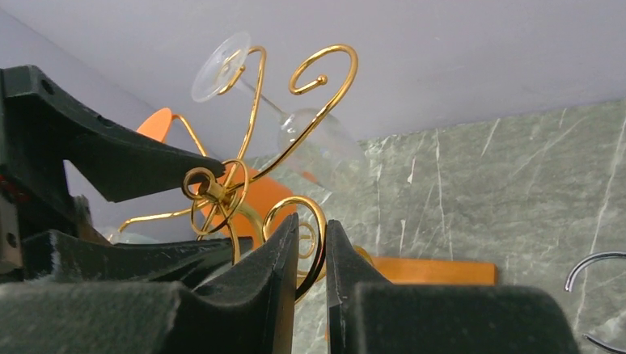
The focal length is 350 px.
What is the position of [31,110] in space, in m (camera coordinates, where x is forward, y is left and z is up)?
(0.164, 0.128, 0.030)

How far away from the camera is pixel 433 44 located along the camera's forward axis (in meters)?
0.434

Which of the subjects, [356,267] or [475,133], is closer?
[356,267]

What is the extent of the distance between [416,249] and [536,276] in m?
0.146

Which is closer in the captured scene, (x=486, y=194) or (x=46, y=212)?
(x=46, y=212)

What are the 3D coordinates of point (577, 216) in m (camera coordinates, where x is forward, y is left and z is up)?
(0.381, -0.300, -0.044)

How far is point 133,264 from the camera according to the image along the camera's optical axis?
161 millimetres

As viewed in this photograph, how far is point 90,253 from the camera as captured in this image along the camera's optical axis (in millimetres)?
142

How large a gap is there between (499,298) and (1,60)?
79.9 centimetres

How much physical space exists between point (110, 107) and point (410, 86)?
0.590 meters

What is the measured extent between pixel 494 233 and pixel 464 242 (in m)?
0.038

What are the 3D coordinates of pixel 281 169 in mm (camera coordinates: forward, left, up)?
(745, 65, 16)

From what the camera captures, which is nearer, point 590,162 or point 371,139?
point 590,162

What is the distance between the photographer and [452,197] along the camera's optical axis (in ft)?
1.585

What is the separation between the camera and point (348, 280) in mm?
81

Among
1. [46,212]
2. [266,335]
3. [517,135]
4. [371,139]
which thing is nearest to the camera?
[266,335]

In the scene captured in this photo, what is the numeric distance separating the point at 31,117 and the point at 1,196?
4.6 centimetres

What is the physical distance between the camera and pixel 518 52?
16.06 inches

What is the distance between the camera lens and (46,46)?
2.109 feet

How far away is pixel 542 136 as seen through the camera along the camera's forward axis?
1.473 ft

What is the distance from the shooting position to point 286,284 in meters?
0.098

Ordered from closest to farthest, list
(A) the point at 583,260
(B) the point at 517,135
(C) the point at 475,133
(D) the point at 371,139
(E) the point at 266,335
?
(E) the point at 266,335
(A) the point at 583,260
(B) the point at 517,135
(C) the point at 475,133
(D) the point at 371,139

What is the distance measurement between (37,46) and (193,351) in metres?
0.796
